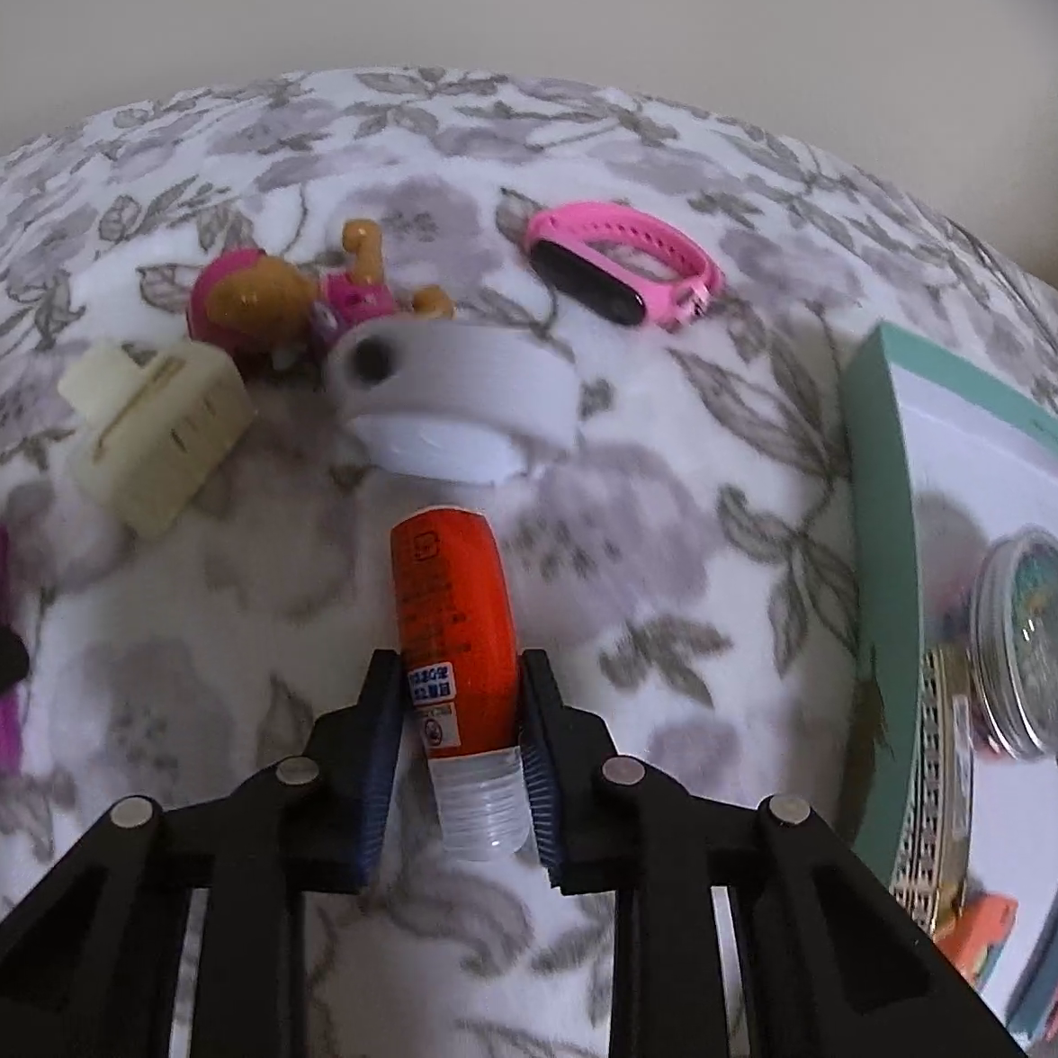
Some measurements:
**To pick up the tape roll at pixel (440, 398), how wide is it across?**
Around 5.6 cm, I'd say.

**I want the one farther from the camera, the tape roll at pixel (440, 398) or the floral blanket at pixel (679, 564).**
The floral blanket is the more distant one.

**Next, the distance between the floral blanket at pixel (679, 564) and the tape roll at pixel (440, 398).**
About 7.5 cm, straight-line.

